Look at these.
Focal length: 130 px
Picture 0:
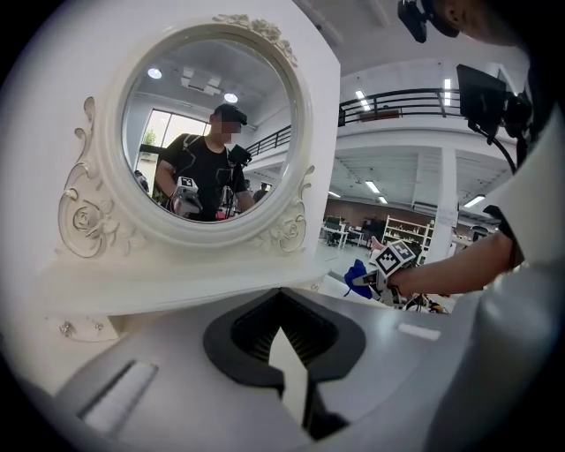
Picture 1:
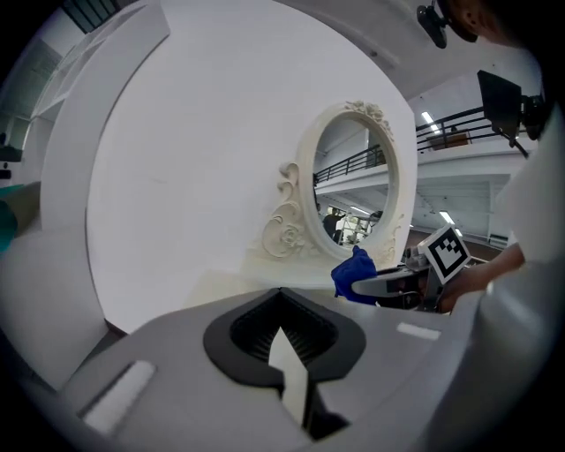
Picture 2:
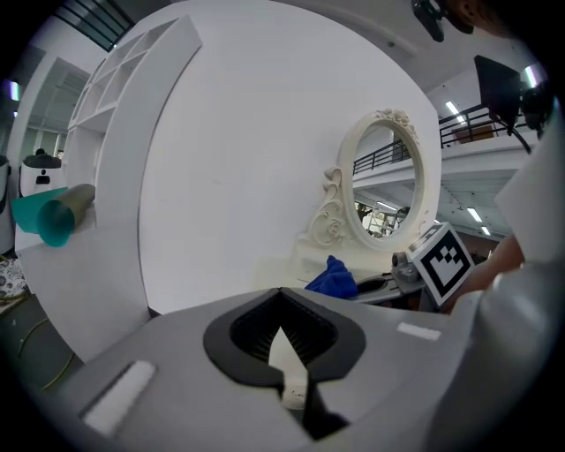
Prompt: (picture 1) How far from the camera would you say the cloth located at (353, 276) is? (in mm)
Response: The cloth located at (353, 276) is at a depth of 198mm.

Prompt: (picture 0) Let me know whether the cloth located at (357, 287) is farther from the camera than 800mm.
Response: No.

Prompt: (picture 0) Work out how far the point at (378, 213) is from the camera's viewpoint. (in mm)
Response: The point at (378, 213) is at a depth of 4723mm.

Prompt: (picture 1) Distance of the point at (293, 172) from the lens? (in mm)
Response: The point at (293, 172) has a depth from the camera of 400mm.

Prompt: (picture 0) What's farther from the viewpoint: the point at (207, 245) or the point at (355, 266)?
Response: Seen from the camera, of the point at (207, 245) and the point at (355, 266) the further one is the point at (355, 266).

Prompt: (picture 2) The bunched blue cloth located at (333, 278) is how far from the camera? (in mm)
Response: The camera sees the bunched blue cloth located at (333, 278) at a depth of 166mm.

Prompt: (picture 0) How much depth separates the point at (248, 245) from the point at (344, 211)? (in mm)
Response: The depth gap between the point at (248, 245) and the farther point at (344, 211) is 4871mm.

